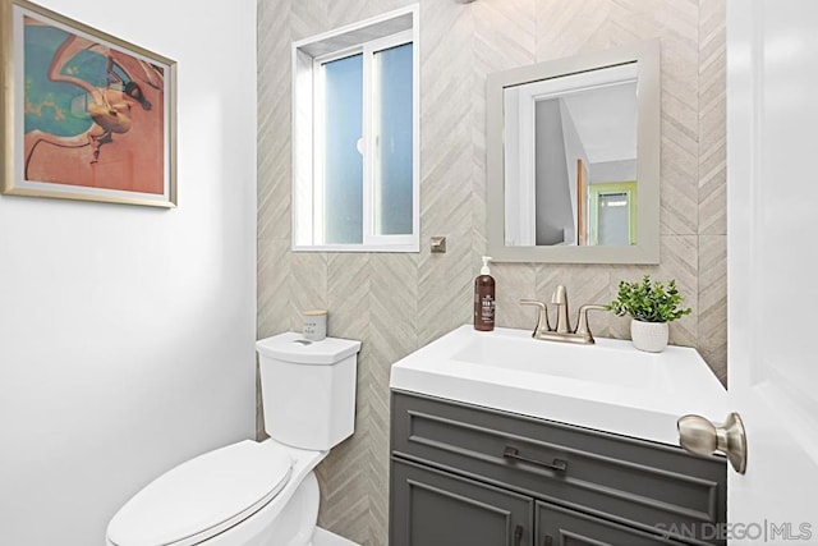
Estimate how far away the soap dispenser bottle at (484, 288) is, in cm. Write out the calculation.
Endpoints: (485, 256), (484, 331)
Physical size ~ 24.4 cm
Size in the image = sqrt((485 - 484)**2 + (331 - 256)**2) = 75 px
Focal length ~ 420 px
Depth = focal length * physical size / size in the image = 420 * 24.4 / 75 = 136.6 cm
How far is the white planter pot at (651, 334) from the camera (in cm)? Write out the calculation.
Endpoints: (630, 334), (669, 334)
Physical size ~ 10.2 cm
Size in the image = 669 - 630 = 39 px
Depth = focal length * physical size / size in the image = 420 * 10.2 / 39 = 109.8 cm
